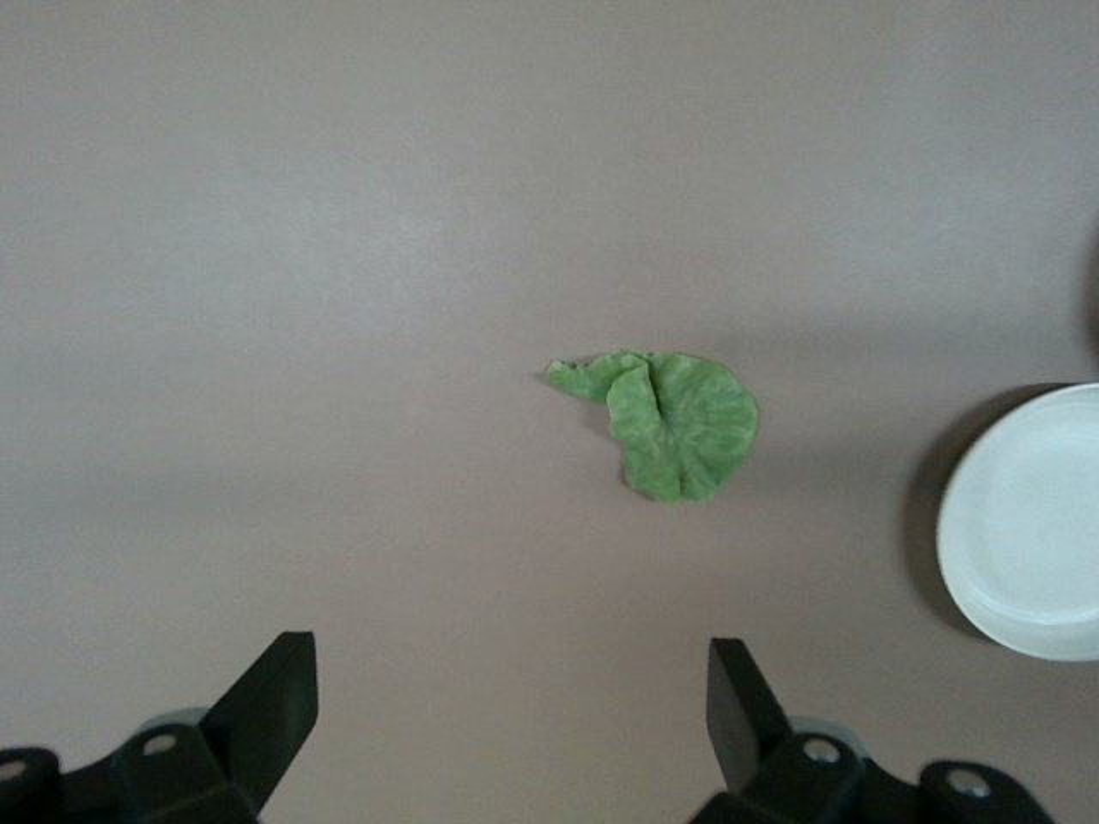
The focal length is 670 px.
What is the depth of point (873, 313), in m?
0.45
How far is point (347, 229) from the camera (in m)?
0.45
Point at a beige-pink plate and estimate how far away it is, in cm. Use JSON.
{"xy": [1031, 524], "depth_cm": 46.3}
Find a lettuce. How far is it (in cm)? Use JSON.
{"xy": [665, 416], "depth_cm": 46.4}
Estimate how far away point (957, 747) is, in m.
0.51
